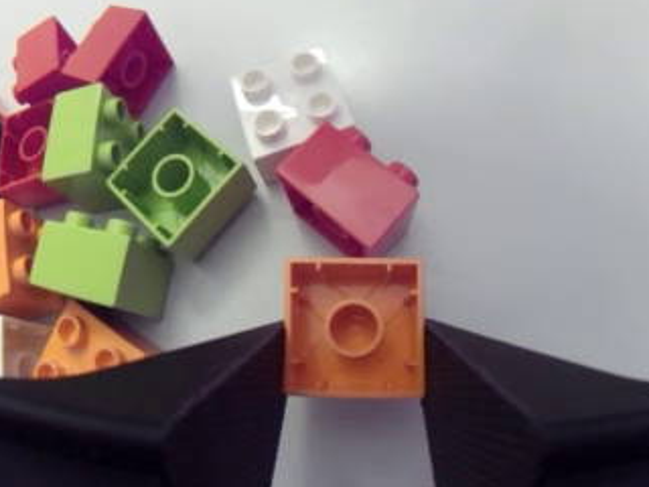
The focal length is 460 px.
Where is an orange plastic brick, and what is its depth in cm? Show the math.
Pixel: (355, 315)
Edges: (353, 260), (353, 396)
Size in the image = 396 - 260 = 136 px
Actual size ≈ 3.2 cm
Depth = focal length × actual size / size in the image = 460 × 3.2 / 136 = 10.8 cm
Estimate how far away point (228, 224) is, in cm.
14.2
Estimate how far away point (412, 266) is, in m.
0.105
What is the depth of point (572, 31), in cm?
16.6
